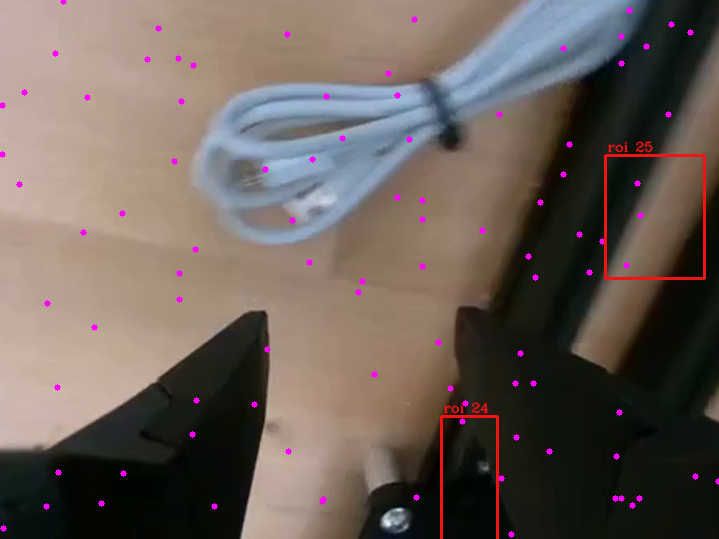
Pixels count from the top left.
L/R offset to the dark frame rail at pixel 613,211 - Right: 0.073 metres
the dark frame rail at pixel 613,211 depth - 0.149 metres
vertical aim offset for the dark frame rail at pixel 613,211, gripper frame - Up: 0.012 metres
